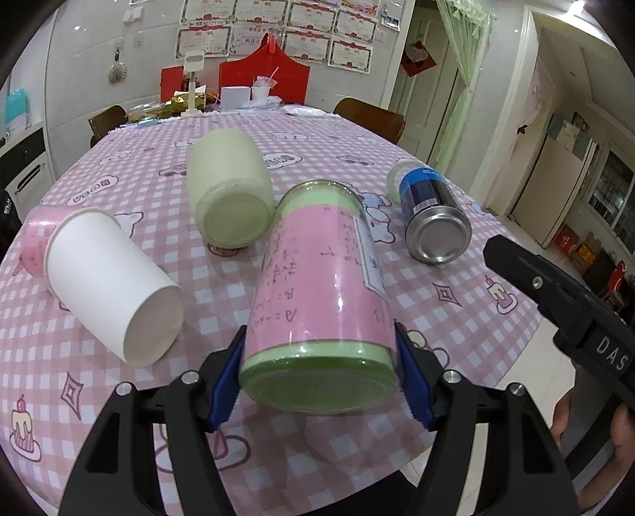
I need the width of the green-and-pink jar-like cup at 318,302.

5.5 centimeters.

Please report the distance between the lens and the green-and-pink jar-like cup at 318,302.

8.5 centimeters.

